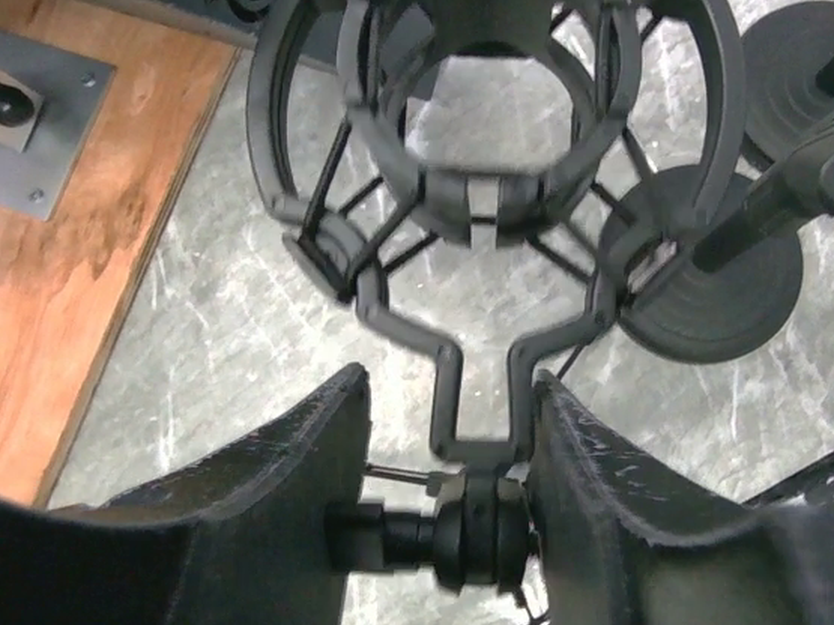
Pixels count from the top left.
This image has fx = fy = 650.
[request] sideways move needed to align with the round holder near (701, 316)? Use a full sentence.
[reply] The lateral move that lines the hand up with the round holder near (701, 316) is 4.9 in right.
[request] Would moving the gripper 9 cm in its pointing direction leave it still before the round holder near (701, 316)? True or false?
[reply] True.
